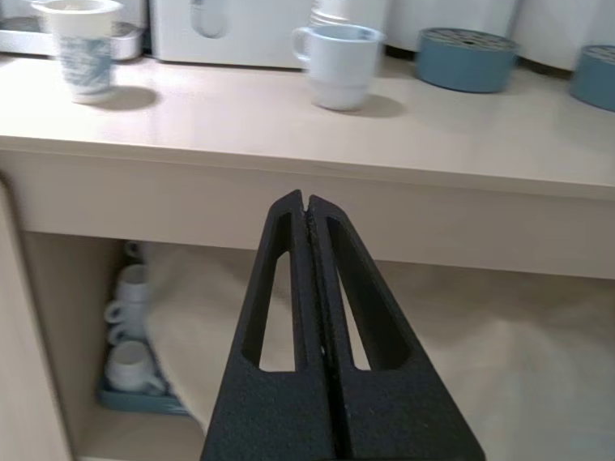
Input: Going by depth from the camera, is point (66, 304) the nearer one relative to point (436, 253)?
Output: No
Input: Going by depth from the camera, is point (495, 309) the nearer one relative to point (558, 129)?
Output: No
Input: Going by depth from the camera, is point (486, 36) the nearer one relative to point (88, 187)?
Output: No
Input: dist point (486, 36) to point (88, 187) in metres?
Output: Approximately 0.535 m.
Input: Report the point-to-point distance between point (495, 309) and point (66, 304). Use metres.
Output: Looks like 0.561 m.
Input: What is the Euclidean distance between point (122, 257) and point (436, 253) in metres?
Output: They're about 0.534 m apart.
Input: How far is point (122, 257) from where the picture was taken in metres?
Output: Looks like 0.847 m.
